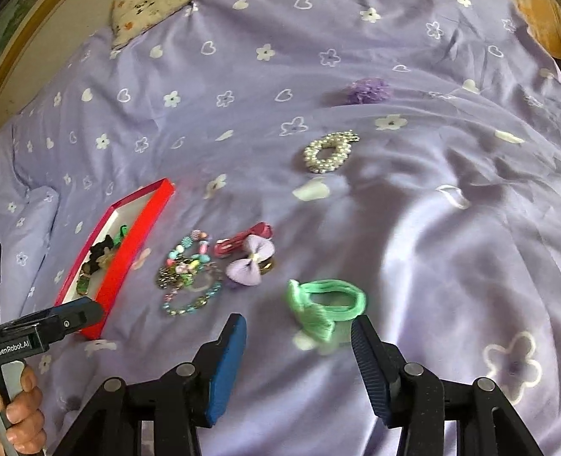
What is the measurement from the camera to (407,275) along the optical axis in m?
0.15

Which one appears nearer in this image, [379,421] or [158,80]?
[379,421]

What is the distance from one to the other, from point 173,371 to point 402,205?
0.570 ft

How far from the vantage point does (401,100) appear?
0.33m

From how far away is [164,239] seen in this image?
324mm

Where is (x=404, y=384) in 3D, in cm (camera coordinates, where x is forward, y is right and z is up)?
(6.5, 3.9, -4.9)

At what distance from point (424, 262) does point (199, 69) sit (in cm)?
62.0

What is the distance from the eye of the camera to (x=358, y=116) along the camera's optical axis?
12.99 inches

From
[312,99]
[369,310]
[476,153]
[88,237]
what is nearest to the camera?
[369,310]

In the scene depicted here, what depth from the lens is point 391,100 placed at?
334mm

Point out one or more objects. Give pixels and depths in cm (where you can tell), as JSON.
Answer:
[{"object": "lilac flowered bedspread", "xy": [438, 258], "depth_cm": 15.0}, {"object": "lilac bow", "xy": [248, 267], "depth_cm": 19.9}, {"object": "pink clip", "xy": [242, 238]}, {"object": "mint green hair tie", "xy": [324, 303]}]

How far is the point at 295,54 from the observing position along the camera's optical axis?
47.1 cm

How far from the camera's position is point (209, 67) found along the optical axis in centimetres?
51.6

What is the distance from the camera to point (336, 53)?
44.6cm

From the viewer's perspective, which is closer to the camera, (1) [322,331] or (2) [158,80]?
(1) [322,331]

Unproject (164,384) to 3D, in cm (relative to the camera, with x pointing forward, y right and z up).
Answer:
(6.4, -3.7, -4.7)

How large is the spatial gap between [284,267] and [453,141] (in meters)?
0.22

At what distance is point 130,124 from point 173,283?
53.0 cm
